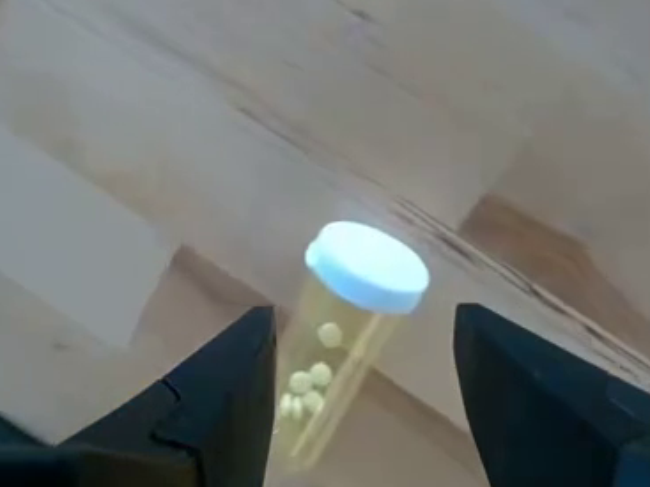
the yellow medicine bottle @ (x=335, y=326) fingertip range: 44 mm
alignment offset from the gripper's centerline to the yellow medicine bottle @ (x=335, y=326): left by 6 mm, then down by 22 mm
